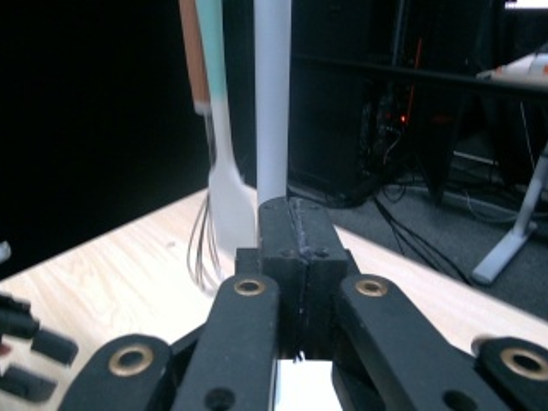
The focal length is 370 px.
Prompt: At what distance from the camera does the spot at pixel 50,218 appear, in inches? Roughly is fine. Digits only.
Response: 50

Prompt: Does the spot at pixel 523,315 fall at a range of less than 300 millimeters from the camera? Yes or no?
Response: no

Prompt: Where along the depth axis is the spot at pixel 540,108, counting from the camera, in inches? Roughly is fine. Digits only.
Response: 68

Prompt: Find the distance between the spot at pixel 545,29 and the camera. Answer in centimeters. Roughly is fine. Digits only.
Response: 150

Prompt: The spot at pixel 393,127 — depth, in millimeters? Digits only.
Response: 2070

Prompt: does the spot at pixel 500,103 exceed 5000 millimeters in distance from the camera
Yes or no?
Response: no

